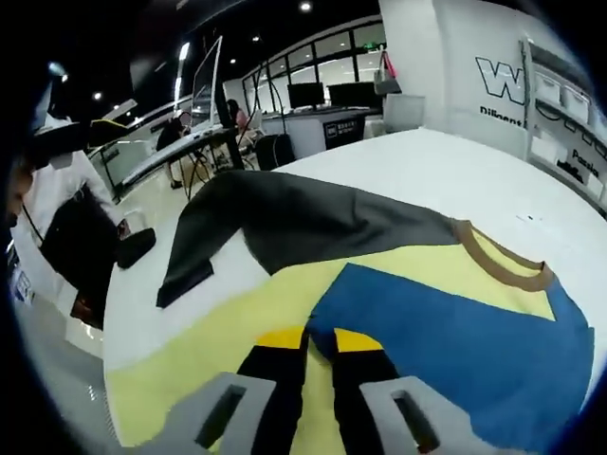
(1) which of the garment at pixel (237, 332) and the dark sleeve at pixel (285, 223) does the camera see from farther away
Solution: The dark sleeve.
